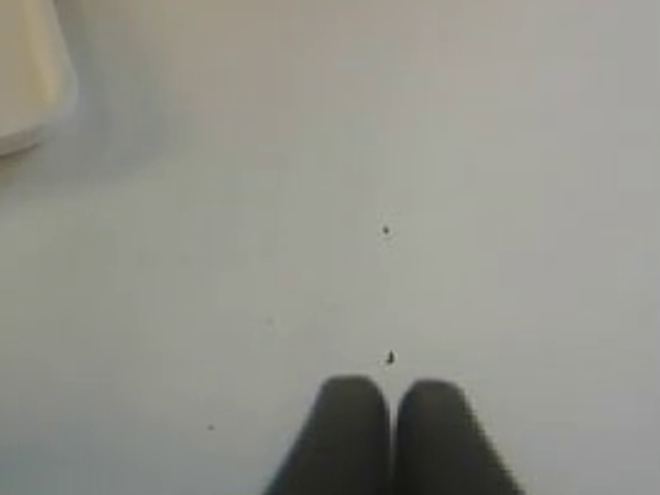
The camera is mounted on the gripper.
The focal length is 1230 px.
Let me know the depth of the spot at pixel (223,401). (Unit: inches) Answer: 14.1 in.
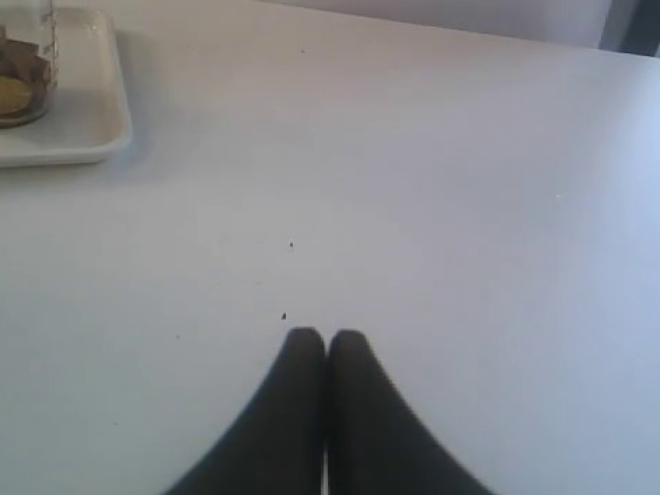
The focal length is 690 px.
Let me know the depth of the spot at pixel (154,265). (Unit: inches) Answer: 14.0 in.
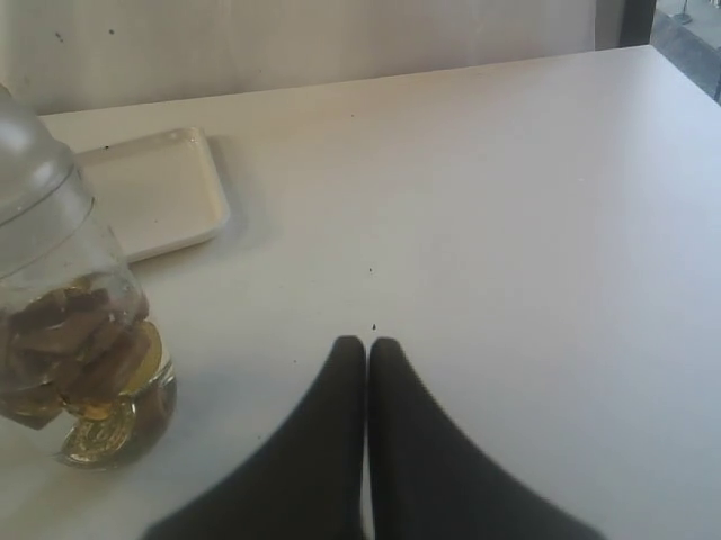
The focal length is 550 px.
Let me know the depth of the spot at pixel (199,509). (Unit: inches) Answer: 2.3 in.
